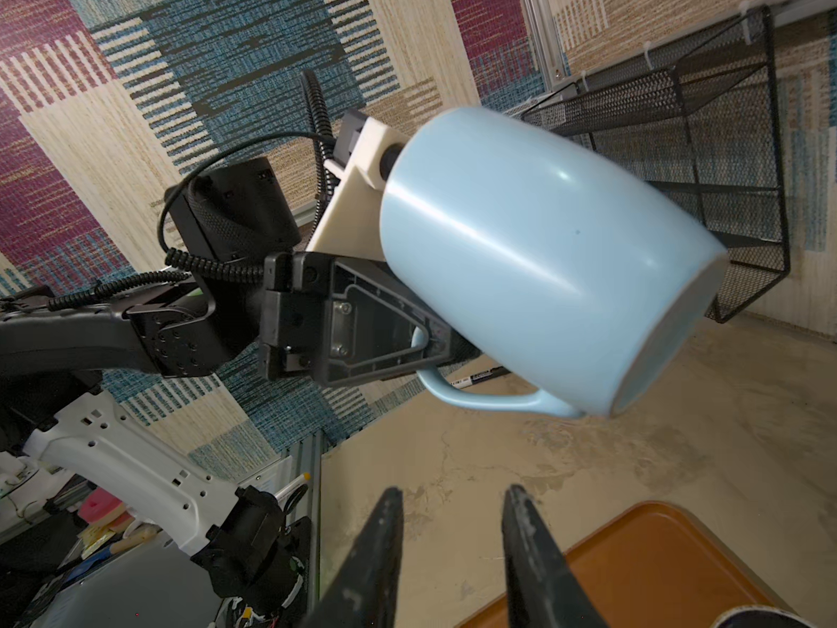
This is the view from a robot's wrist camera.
Input: Quick one: is the smooth brown tray at (657, 571) farther from the lens than the light blue mug at (542, 248), or closer?
Options: closer | farther
Output: farther
Input: To avoid the light blue mug at (542, 248), does the gripper go right or left?
Options: right | left
Output: left
Input: which direction should the gripper slide sideways so it gets farther from the smooth brown tray at (657, 571)?
Options: right | left
Output: left
Input: The light blue mug at (542, 248) stays where it is. Does the smooth brown tray at (657, 571) need to move up or down in the image to get there?
Options: up | down
Output: up
